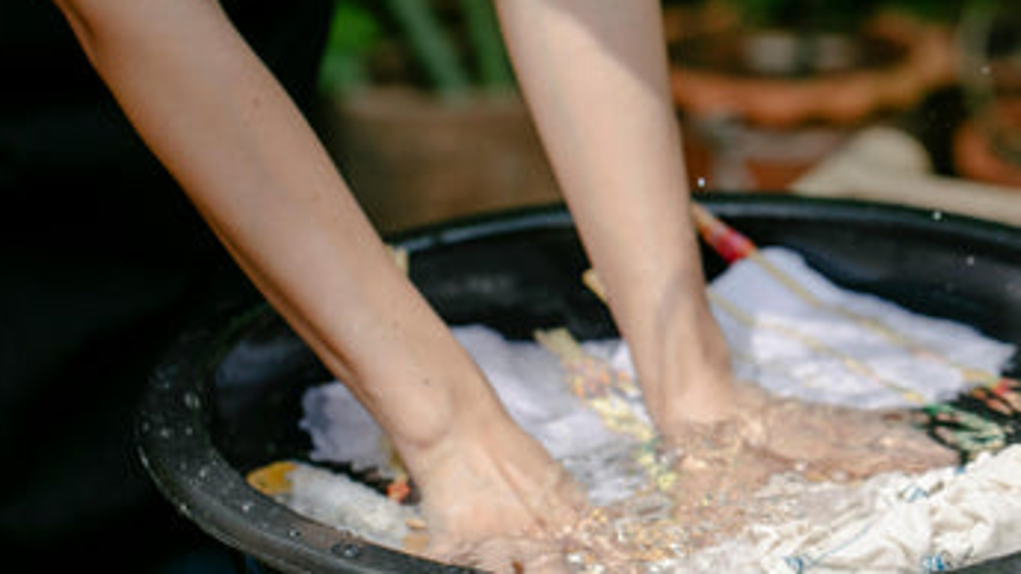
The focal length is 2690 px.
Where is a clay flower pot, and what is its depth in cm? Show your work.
Pixel: (794, 90)
Edge pixels: (682, 116), (954, 54)
Apparent size = √((954 − 682)² + (116 − 54)²) = 279 px
Actual size ≈ 25.2 cm
Depth = focal length × actual size / apparent size = 2690 × 25.2 / 279 = 243.0 cm
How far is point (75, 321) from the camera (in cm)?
141.6
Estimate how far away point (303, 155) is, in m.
1.299
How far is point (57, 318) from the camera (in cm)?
141.2
